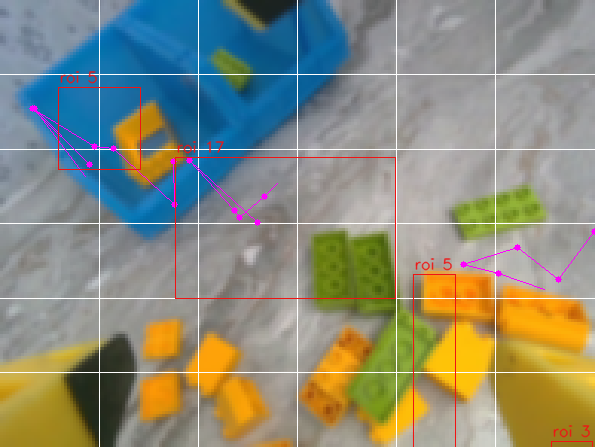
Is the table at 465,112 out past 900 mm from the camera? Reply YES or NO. NO.
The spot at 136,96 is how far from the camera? 502 mm.
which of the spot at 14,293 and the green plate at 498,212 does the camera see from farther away The spot at 14,293.
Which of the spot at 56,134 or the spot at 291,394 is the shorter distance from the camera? The spot at 291,394.
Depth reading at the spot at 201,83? 345 mm.
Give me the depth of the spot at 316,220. 354 mm.
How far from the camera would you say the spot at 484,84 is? 377 mm.
